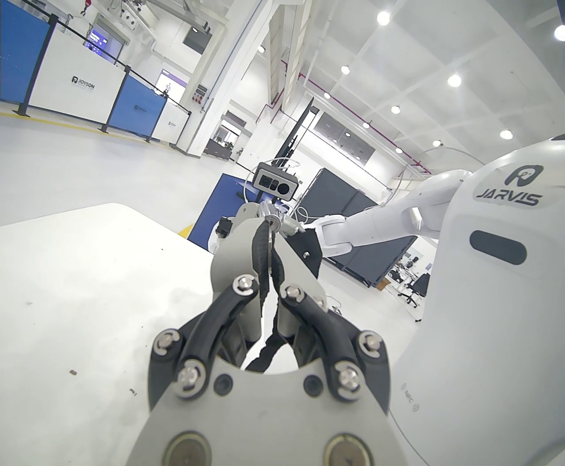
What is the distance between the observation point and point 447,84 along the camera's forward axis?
3.642 meters

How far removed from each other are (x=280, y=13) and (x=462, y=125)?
15.728 ft

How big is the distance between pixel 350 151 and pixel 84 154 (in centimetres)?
672.6

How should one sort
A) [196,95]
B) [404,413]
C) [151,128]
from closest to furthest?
[404,413] → [151,128] → [196,95]

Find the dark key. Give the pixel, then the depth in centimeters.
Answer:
[269, 251], 11.9 centimeters

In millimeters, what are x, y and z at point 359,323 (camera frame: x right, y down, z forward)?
(1153, 1118, 2690)

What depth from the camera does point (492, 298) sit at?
0.213 m

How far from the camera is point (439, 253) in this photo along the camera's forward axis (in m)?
0.303

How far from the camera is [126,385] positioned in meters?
0.280

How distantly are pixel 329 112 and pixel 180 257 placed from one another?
7.499 meters

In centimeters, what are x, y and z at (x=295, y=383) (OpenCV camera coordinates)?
(0.8, 4.4, 6.2)

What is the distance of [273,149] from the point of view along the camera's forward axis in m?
6.867

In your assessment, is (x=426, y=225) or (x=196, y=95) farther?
(x=196, y=95)

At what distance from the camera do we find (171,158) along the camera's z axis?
181.13 inches

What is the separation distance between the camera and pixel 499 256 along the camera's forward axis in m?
0.211

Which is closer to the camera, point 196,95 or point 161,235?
point 161,235

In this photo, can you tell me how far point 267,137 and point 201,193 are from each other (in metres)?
4.233

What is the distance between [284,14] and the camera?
464.6cm
